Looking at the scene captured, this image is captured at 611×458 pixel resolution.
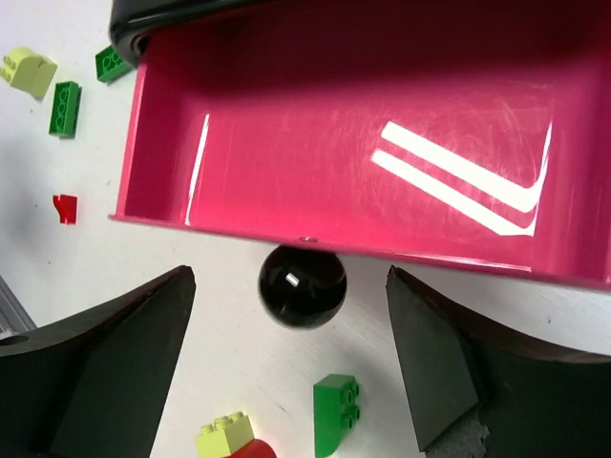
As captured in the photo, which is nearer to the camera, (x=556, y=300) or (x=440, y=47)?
(x=440, y=47)

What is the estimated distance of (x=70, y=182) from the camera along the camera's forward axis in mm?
443

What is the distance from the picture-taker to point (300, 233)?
149 mm

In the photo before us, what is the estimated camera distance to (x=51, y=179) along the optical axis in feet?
1.51

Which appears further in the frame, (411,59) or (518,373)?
(411,59)

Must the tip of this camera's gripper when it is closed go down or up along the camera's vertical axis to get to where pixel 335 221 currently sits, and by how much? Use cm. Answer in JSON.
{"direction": "up", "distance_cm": 2.1}

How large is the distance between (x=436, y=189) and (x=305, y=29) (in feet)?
0.28

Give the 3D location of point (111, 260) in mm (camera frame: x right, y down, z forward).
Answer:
(-209, 28, 400)

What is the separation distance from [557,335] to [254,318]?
0.705ft

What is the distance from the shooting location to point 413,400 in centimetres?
11.5

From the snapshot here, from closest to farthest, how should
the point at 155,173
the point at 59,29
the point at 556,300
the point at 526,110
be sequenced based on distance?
the point at 526,110 < the point at 155,173 < the point at 556,300 < the point at 59,29

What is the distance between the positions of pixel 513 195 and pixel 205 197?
125mm

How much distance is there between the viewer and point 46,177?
0.47m

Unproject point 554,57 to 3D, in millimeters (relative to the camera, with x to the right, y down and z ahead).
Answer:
(78, -56, 117)

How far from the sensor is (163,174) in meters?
0.17

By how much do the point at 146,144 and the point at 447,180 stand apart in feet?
0.40

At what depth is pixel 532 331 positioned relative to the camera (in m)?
0.23

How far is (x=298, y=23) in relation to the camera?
154 millimetres

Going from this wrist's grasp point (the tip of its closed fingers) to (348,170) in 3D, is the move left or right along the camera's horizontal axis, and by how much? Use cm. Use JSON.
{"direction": "right", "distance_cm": 2.3}

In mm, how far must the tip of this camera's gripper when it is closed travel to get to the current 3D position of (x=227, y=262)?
192

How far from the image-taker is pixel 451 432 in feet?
0.28

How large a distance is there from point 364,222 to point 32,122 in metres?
0.54

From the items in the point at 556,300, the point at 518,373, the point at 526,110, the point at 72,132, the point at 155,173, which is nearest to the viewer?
the point at 518,373

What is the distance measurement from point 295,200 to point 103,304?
79mm

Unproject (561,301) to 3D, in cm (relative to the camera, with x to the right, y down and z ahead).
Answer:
(15.3, 4.0, 22.1)

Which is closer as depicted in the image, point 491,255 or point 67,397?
point 67,397

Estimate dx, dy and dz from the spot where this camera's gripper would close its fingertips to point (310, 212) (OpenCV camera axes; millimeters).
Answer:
(8, -25, -1)
